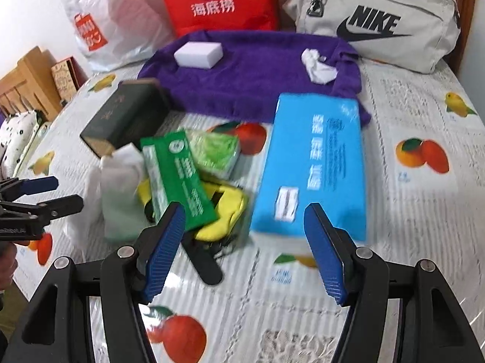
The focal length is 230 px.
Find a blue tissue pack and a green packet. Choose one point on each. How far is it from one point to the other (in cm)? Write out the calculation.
Blue tissue pack: pixel (314, 161), depth ≈ 18.3 cm
Green packet: pixel (172, 170), depth ≈ 22.8 cm
Difference across the image ≈ 13.2 cm
Depth difference = 22.8 − 18.3 = 4.5 cm
Straight-line distance = √(difference across the image² + depth difference²) = √(13.2² + 4.5²) = 13.9 cm
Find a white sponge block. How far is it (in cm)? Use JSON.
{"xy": [193, 55], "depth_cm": 39.5}
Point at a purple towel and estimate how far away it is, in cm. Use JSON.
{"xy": [259, 67], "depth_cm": 38.5}
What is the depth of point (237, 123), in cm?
30.9
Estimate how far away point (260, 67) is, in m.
0.39
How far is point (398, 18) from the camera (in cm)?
29.2
